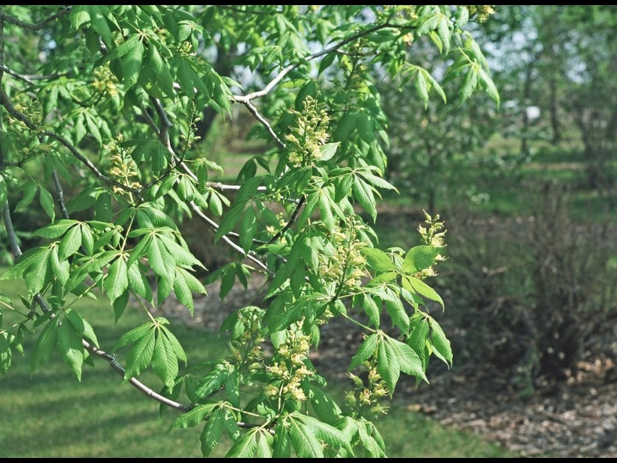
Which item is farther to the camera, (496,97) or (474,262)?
(474,262)

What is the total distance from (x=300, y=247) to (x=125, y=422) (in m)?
4.60

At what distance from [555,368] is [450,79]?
151 inches

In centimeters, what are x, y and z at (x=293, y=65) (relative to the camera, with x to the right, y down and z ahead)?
(-7, -75, 323)

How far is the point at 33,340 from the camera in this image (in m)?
8.93

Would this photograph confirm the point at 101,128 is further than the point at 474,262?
No

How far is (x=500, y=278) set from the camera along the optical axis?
647cm

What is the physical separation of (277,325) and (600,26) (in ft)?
52.2

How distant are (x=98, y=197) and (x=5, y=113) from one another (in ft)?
6.35

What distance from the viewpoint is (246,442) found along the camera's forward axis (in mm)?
2083

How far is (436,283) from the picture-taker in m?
6.71

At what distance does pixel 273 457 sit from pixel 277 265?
3.44ft

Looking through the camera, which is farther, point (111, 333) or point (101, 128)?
point (111, 333)

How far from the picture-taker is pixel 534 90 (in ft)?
57.2

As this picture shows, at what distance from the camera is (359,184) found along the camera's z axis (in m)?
2.29

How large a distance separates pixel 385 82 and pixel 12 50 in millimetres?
7513

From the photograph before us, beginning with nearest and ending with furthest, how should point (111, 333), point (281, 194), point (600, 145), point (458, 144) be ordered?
point (281, 194)
point (111, 333)
point (458, 144)
point (600, 145)

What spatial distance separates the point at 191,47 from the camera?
2502mm

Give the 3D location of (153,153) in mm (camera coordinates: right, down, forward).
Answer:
(-558, -280, 2575)

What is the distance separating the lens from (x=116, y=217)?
249cm

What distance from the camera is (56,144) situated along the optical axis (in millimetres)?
2949

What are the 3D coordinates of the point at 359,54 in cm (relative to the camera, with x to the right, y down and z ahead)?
(23, -82, 330)

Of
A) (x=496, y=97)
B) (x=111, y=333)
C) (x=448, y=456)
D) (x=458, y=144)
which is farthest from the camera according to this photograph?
(x=458, y=144)
